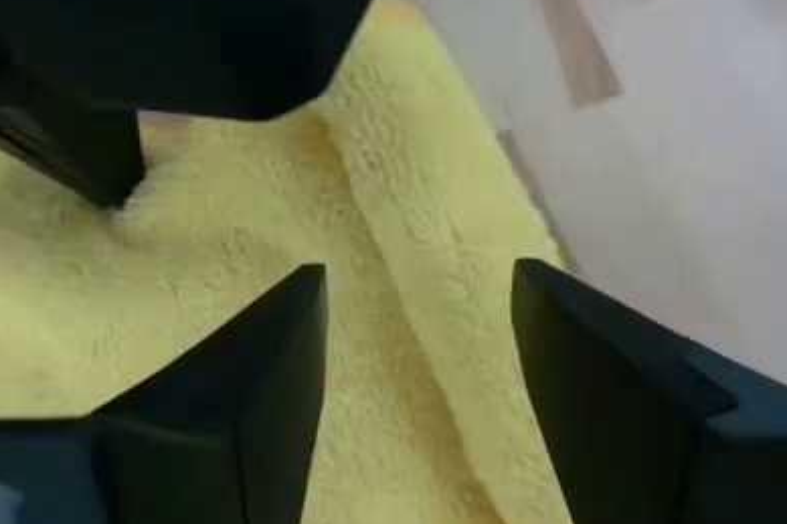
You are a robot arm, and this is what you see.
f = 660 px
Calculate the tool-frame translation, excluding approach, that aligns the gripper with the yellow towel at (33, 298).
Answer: left: 3.5 inches, down: 1.0 inches
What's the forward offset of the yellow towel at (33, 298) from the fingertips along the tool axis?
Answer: 1.7 inches
